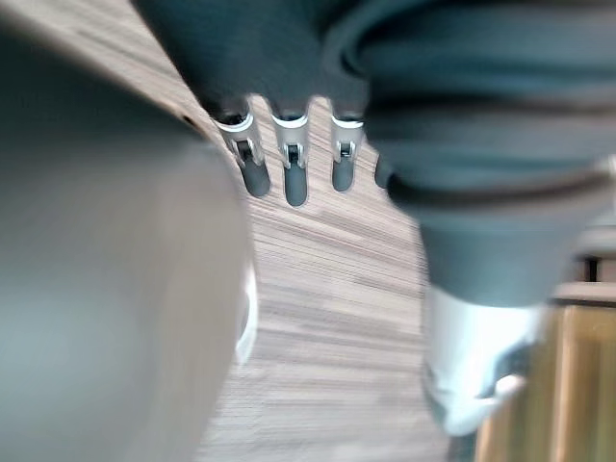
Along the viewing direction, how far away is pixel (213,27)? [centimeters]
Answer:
6.0 centimeters
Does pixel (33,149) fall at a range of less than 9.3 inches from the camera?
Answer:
yep
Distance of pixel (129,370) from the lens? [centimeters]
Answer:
7.6 centimeters
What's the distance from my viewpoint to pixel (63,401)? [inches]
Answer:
2.4 inches
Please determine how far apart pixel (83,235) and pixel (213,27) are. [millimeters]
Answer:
78 millimeters
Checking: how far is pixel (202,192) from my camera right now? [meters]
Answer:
0.160 meters
